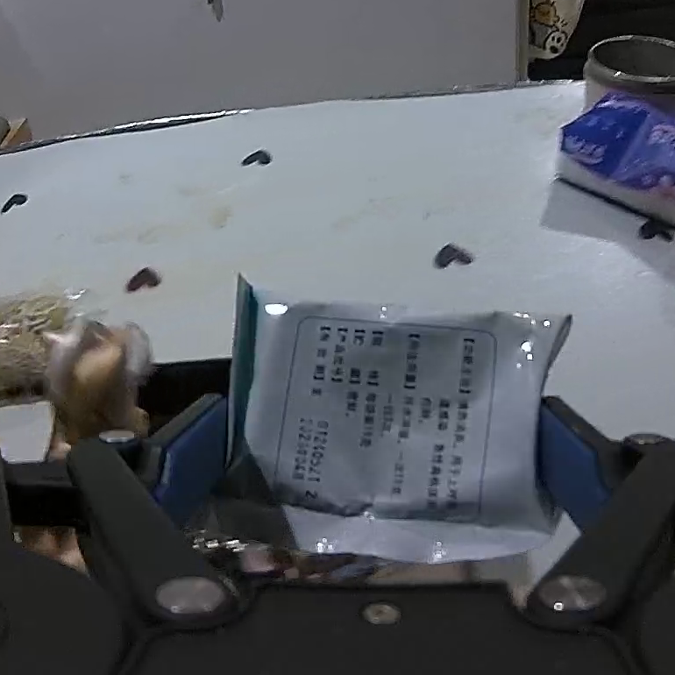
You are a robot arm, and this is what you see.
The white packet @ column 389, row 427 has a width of 0.060 m.
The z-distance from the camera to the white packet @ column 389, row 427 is 0.122 m.
